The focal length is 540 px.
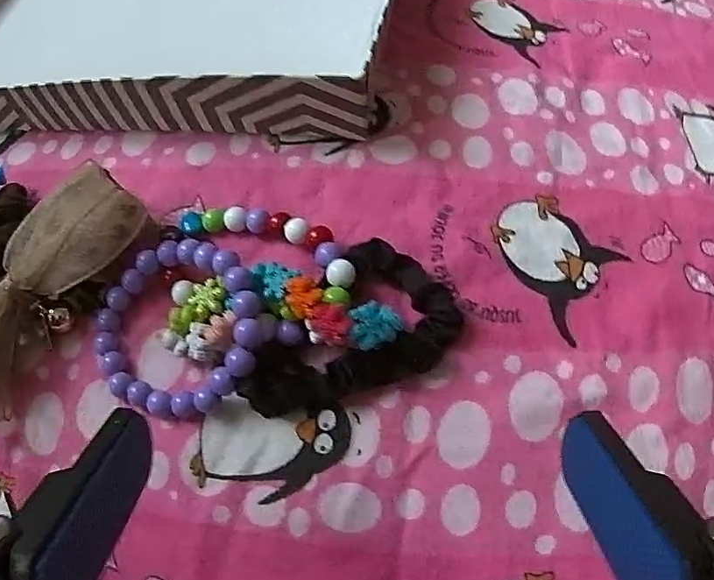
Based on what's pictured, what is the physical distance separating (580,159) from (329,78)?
0.110m

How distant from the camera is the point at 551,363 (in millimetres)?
173

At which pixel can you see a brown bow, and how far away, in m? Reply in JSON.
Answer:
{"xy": [53, 260], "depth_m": 0.170}

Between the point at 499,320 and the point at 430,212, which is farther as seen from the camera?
the point at 430,212

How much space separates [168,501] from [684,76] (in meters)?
0.304

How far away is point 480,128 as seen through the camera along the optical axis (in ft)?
0.720

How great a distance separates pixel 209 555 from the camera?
0.153m

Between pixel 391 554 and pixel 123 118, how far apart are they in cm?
20.9

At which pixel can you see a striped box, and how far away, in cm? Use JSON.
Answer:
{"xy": [133, 103], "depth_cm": 21.1}

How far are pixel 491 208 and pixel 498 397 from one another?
73mm

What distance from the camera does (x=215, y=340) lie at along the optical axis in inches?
6.78

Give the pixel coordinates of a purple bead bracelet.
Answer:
(166, 398)

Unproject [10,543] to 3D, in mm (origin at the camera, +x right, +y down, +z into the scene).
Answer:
(-52, 39, 63)

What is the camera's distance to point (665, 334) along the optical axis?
0.569ft

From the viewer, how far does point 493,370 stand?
0.572 feet

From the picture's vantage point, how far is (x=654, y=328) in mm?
175

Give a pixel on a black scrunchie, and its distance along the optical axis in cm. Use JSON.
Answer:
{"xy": [429, 325], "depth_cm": 17.5}

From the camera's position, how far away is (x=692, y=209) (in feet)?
0.642

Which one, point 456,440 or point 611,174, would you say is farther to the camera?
point 611,174

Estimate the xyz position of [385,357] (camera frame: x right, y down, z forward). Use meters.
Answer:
(0.009, 0.021, 0.171)
